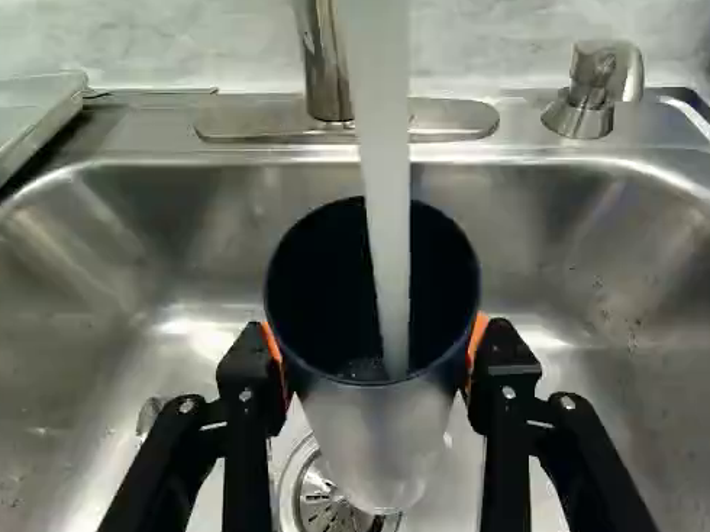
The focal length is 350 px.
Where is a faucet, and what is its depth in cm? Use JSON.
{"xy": [597, 80], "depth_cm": 23.7}
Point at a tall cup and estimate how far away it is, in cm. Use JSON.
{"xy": [378, 425], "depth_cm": 10.8}
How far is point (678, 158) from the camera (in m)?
0.251
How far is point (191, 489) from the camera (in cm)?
11.3
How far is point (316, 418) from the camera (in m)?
0.120
